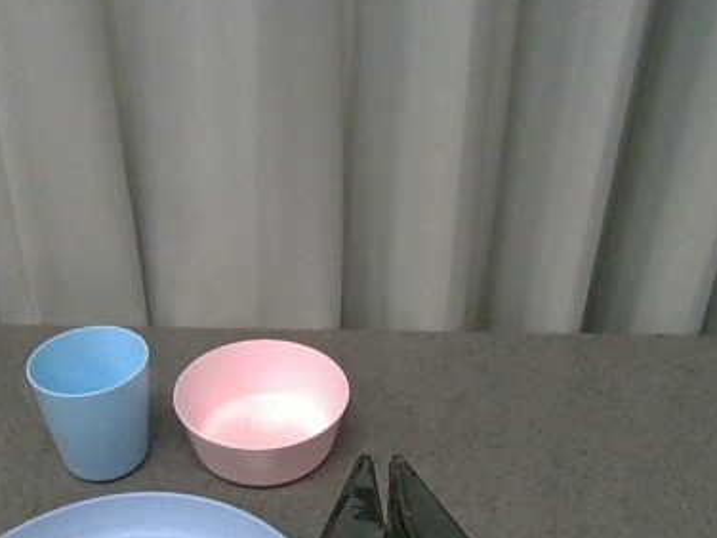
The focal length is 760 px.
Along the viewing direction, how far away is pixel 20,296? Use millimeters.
I'd estimate 649 mm.
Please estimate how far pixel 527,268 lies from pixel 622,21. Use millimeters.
approx 215 mm
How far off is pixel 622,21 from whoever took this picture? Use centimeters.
About 55.9 cm from the camera.
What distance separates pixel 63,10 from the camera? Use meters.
It's about 0.517 m away.
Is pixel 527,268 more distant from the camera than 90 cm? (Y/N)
N.
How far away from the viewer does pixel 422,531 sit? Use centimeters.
I'd say 8.3 cm.
